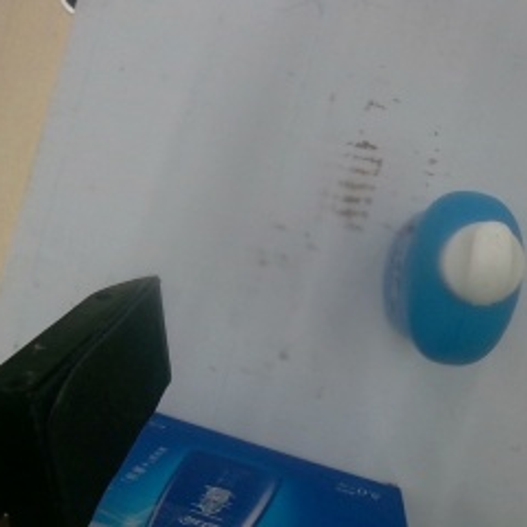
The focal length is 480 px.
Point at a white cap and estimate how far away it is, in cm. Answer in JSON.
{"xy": [481, 264], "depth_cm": 18.5}
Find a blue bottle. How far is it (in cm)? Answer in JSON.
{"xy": [453, 271], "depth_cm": 19.2}
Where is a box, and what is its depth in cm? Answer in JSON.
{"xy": [200, 479], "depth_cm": 30.0}
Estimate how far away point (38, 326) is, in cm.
39.3
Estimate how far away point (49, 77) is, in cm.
39.7
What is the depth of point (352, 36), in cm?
38.6
